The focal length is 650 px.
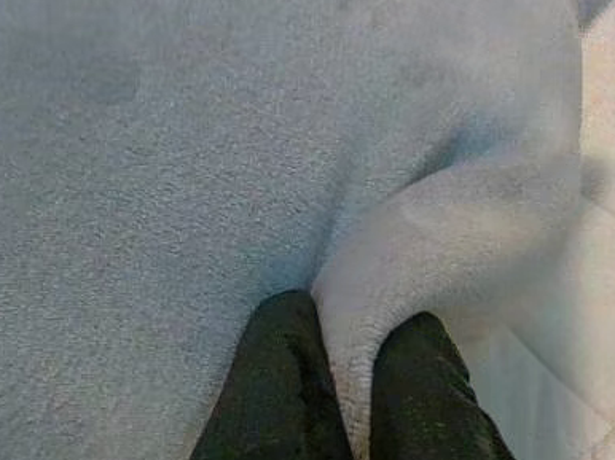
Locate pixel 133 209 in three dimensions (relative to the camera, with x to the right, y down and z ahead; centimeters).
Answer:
(-2.7, -0.3, 9.9)

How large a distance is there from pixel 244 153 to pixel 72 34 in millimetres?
37

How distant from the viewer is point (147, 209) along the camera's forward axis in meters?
0.10

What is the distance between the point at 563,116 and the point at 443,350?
8.6 centimetres

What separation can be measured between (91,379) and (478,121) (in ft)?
0.27

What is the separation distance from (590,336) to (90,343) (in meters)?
0.29

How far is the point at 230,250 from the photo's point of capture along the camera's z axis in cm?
9.9

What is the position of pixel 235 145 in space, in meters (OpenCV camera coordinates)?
(-0.012, -0.014, 0.107)

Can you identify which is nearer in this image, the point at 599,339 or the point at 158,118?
the point at 158,118

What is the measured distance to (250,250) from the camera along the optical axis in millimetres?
99

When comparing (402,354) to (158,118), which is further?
(158,118)

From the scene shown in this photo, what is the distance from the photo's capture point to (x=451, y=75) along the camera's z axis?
12.5cm

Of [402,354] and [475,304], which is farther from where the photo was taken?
[475,304]

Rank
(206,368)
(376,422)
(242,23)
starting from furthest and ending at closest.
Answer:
(242,23) > (206,368) > (376,422)

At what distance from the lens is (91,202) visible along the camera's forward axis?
98 millimetres

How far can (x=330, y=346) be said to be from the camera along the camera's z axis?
0.07 metres

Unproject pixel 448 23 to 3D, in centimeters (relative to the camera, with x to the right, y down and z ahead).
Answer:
(2.8, -4.2, 13.4)

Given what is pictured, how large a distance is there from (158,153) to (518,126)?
0.07 metres

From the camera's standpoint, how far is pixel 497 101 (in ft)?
0.42

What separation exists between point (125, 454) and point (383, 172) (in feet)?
0.20

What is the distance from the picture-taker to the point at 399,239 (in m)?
0.09

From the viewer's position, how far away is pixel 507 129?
124 millimetres

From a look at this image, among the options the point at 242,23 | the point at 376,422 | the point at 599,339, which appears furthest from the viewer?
the point at 599,339
